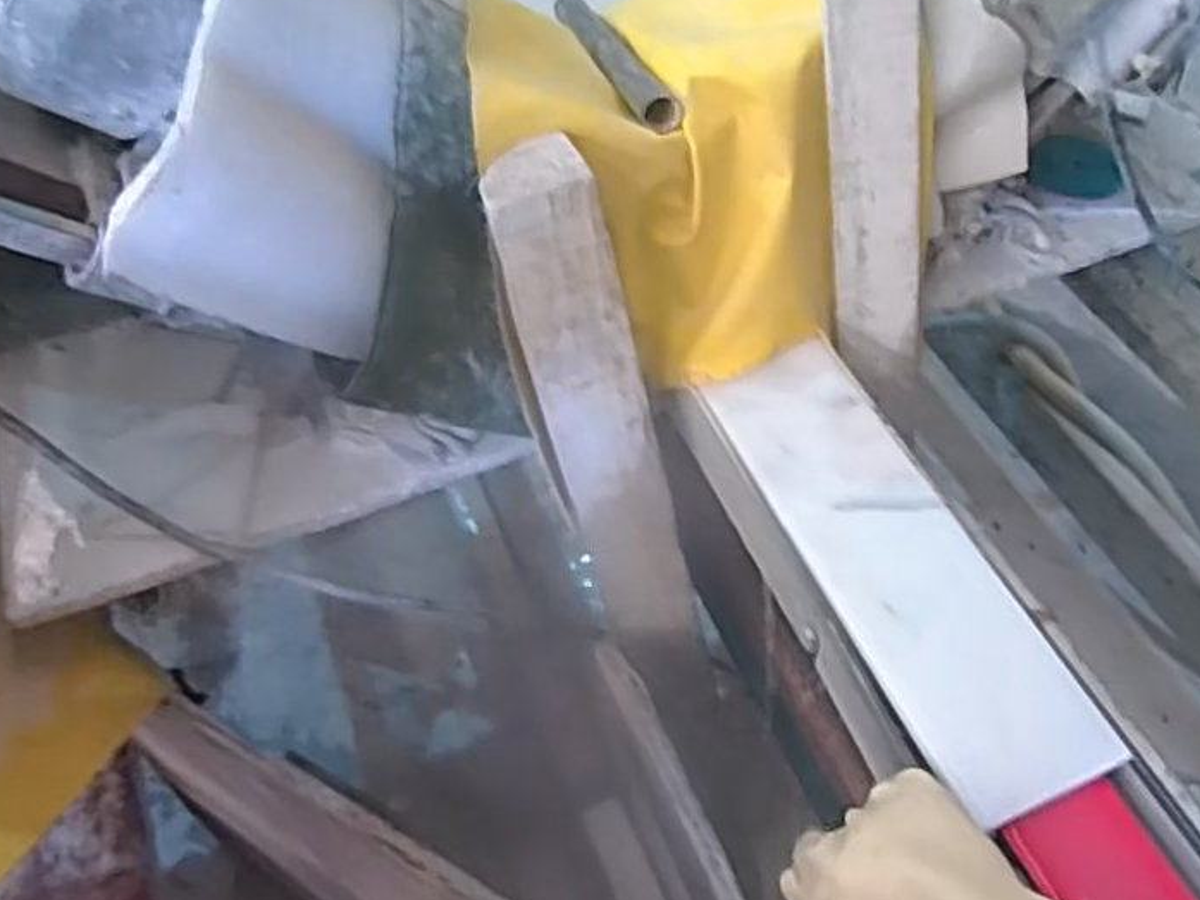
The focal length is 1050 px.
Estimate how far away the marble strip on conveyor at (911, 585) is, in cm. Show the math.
Endpoints: (746, 374), (1058, 799)
Real size ≈ 32.5 cm
Apparent size = sqrt((1058 - 746)^2 + (799 - 374)^2) = 527 px
Distance from the camera = focal length * real size / apparent size = 1050 * 32.5 / 527 = 64.8 cm
